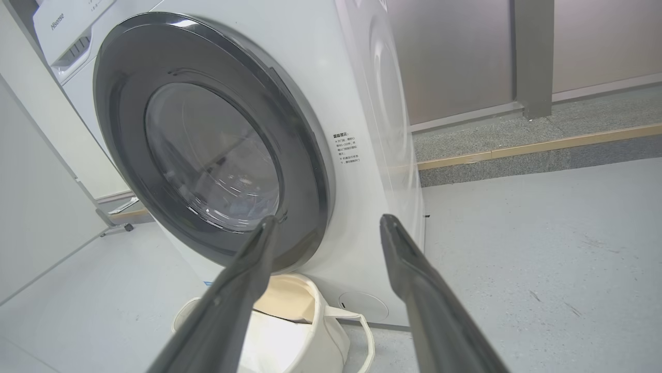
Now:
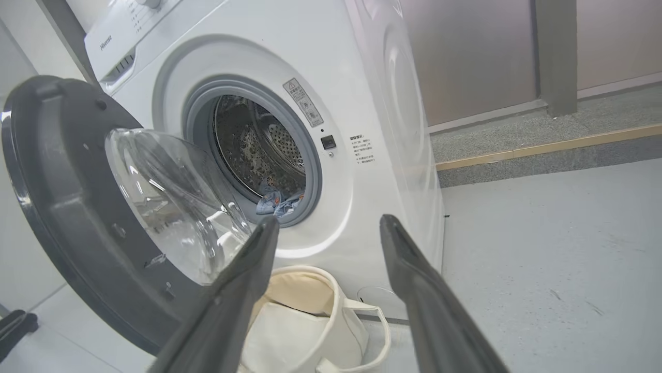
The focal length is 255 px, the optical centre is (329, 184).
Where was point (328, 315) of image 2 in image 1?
[308, 322]
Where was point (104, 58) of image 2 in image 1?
[56, 39]
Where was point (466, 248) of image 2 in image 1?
[446, 249]
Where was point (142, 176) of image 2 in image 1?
moved
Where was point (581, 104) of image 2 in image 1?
[555, 107]
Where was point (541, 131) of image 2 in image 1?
[518, 133]
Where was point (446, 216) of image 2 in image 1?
[426, 216]
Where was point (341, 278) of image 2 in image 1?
[321, 285]
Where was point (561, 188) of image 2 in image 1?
[537, 189]
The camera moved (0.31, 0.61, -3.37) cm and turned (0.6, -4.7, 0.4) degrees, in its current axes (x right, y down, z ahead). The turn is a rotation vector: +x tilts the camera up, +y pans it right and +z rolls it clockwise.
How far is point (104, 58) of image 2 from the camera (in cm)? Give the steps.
In image 1: (56, 39)
Lens distortion: too large to triangulate
Depth ~ 53.4 cm
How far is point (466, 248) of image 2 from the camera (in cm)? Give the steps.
In image 1: (446, 249)
Lens distortion: small
With the camera's turn undone = (446, 249) rotated by (-0.6, 4.7, -0.4) degrees = (473, 254)
Shift in x = 473 - 466 = 7 px, too small to triangulate
Depth ~ 74.9 cm
